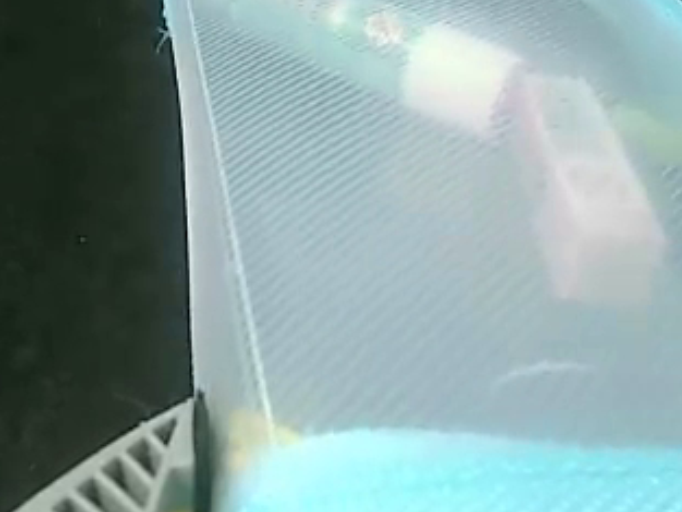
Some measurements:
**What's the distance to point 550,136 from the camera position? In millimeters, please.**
230 millimeters

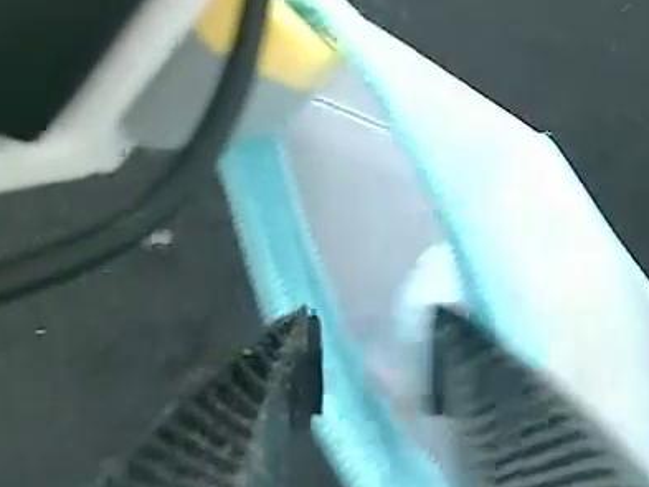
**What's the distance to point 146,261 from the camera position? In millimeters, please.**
290 millimeters

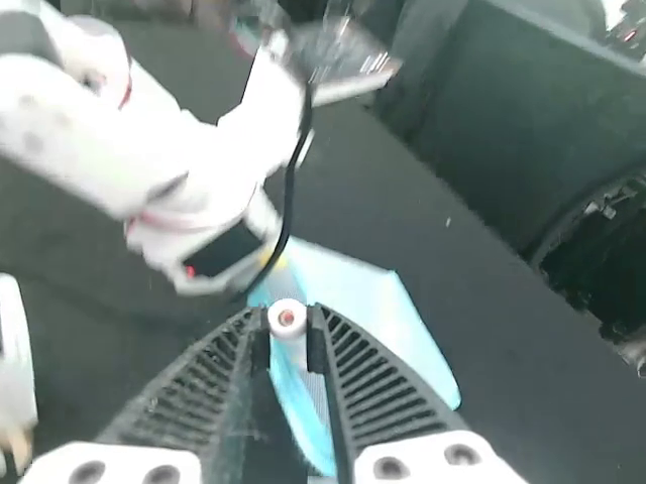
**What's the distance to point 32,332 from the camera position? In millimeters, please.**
300 millimeters

